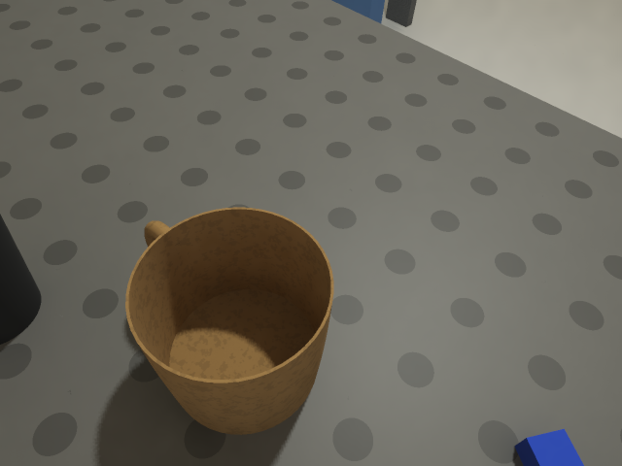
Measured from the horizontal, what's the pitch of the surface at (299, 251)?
~89°.
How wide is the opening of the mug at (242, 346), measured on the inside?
~10cm.
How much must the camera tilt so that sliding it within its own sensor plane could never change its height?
~39°.
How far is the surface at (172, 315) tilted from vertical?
~3°.
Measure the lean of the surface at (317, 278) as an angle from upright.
~1°.
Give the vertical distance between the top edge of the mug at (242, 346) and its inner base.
~8cm.
